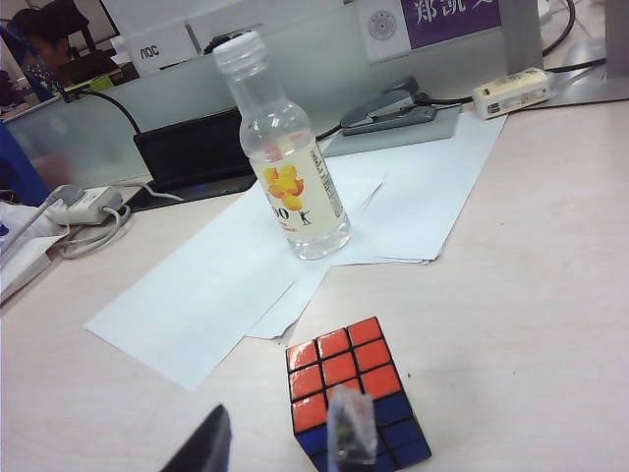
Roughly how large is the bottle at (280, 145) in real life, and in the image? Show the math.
Actual span ≈ 20.0 cm
Edge pixels: (229, 40), (332, 251)
Apparent span = √((332 - 229)² + (251 - 40)²) = 235 px
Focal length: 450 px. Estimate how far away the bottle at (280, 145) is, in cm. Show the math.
Depth = focal length · actual span / apparent span = 450 · 20.0 / 235 = 38.3 cm
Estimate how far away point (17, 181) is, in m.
0.881
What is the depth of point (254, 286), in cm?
43.0
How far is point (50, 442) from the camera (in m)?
0.351
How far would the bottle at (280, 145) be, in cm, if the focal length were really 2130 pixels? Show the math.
Depth = focal length · actual span / apparent span = 2130 · 20.0 / 235 = 181.3 cm
